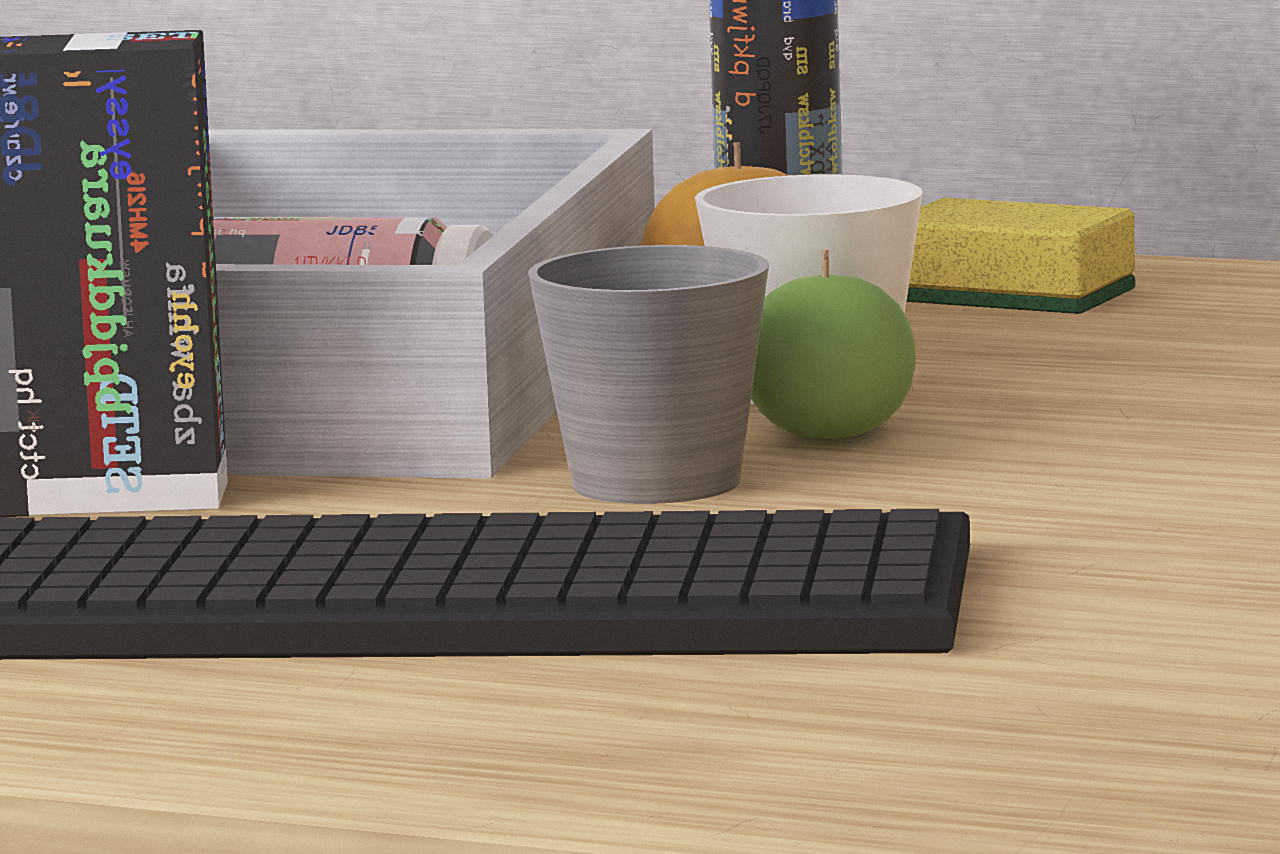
- Roughly how far is the cup at [652, 366] from the sponge at [1021, 255] in the actual scene (m)? Just the number.
= 0.4
- between the sponge at [1021, 255] and the cup at [652, 366] which is further from camera
= sponge
- 0.03 m: is the cup at [652, 366] wider than that?
= Yes.
